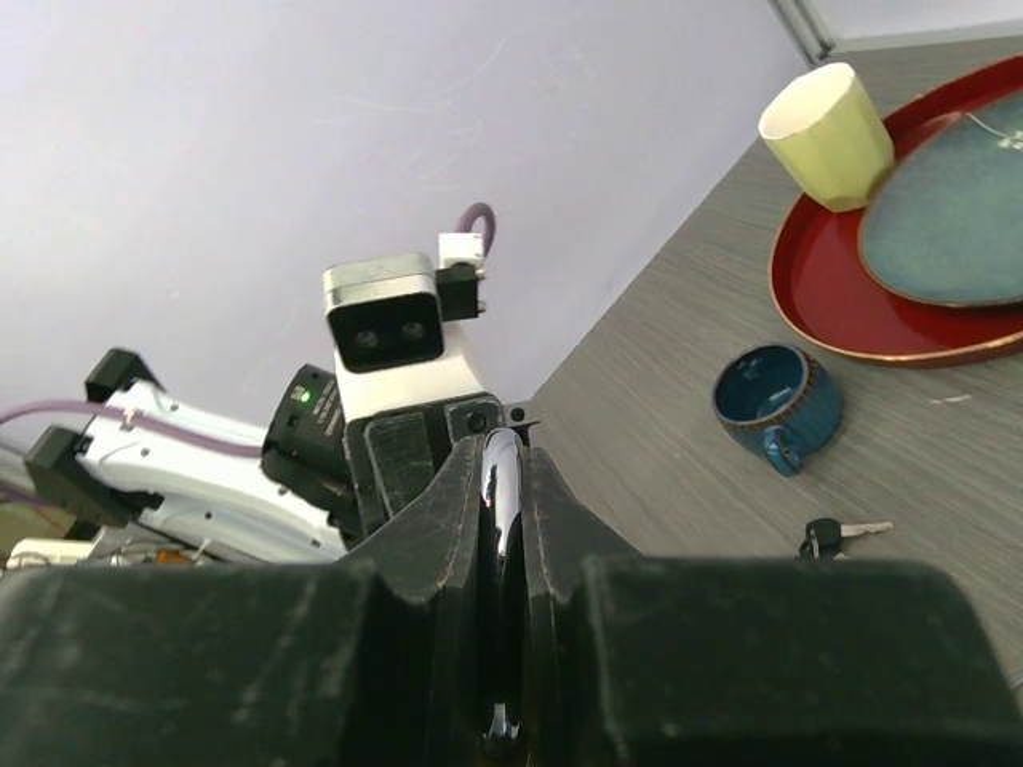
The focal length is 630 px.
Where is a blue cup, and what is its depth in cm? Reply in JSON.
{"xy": [790, 430], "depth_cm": 44.7}
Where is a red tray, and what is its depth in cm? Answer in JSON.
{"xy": [825, 294], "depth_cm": 54.3}
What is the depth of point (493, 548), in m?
0.101
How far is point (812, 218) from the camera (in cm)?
60.1
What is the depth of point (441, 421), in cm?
23.9
